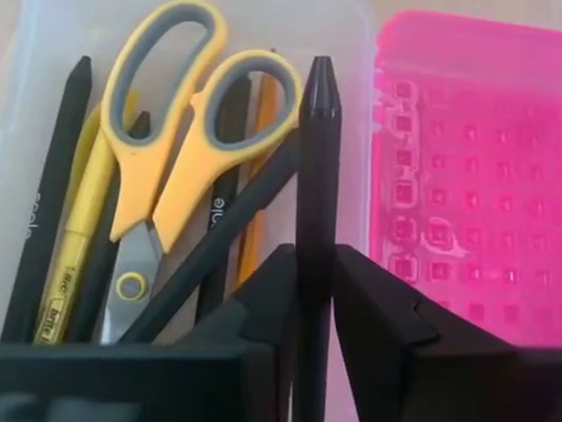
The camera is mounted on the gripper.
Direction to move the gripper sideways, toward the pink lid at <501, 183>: right.
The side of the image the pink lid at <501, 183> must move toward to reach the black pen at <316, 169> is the left.
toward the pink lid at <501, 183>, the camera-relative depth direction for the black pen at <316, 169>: farther
